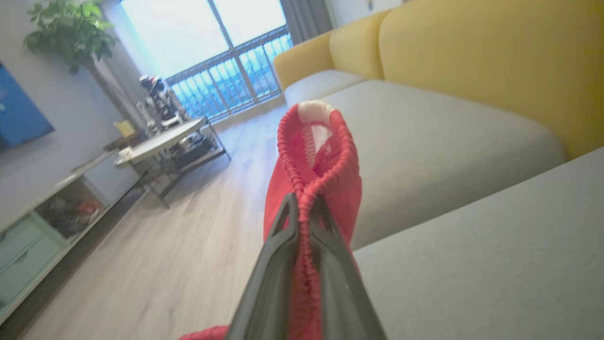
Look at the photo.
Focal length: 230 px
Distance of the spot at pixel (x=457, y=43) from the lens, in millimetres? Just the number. 774
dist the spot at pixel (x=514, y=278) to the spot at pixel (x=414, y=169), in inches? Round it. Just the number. 13
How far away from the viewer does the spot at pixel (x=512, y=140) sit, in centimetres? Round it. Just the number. 52
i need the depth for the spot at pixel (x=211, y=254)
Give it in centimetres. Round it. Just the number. 117
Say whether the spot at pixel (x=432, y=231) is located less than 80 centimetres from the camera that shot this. Yes
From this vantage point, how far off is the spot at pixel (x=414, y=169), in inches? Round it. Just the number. 22
